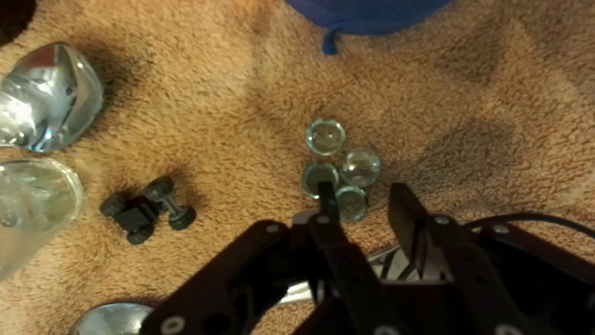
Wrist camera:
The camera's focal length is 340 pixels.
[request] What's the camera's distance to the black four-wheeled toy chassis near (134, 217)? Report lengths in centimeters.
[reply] 16.0 centimeters
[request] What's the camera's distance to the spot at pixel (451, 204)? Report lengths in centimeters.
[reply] 17.6 centimeters
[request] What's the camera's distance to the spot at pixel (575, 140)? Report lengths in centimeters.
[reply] 16.8 centimeters
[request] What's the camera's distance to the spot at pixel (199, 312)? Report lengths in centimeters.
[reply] 8.2 centimeters
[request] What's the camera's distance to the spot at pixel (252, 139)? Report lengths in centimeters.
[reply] 16.5 centimeters
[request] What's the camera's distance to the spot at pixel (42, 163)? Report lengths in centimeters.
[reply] 15.6 centimeters
